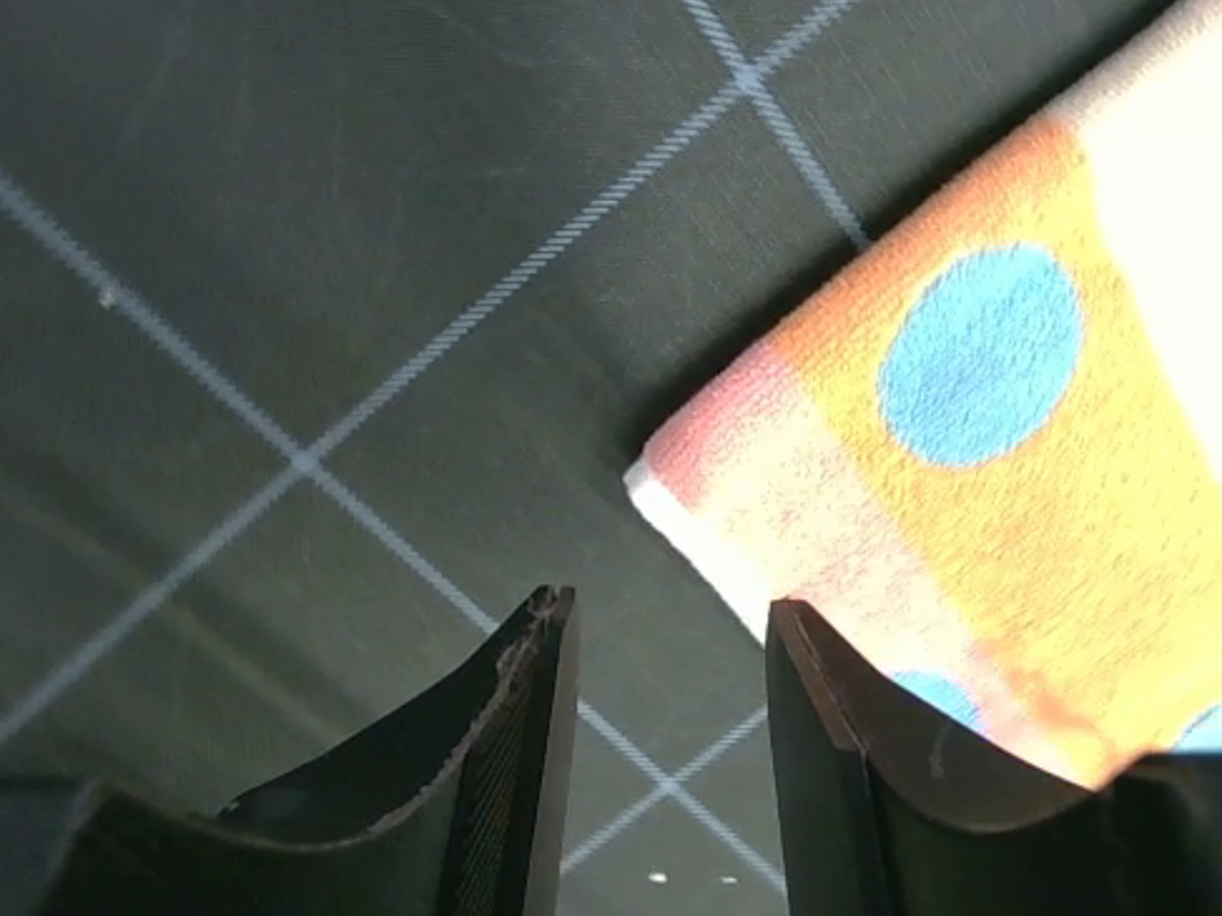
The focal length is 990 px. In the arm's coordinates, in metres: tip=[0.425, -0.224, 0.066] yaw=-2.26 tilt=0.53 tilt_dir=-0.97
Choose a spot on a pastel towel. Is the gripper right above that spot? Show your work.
Pastel towel: at (1122, 455)
Where the gripper would land: (637, 505)
Offset right in the picture ≈ 0.101 m
Offset up in the picture ≈ 0.004 m
Picture right, in the arm's axes = (cos(yaw), sin(yaw)) = (cos(-2.26), sin(-2.26)) = (-0.636, -0.772)
Picture up, in the arm's axes = (-sin(yaw), cos(yaw)) = (0.772, -0.636)
Move = offset right × picture right + offset up × picture up = 0.101 × (-0.636, -0.772) + 0.004 × (0.772, -0.636) = (-0.061, -0.081) m
Target = tip + move = (0.425, -0.224) + (-0.061, -0.081) = (0.364, -0.305) m
Distance to move = √((-0.061)² + (-0.081)²) = 0.101 m
Lined up (within 0.02 m)? 0.101 ≥ 0.02, so no
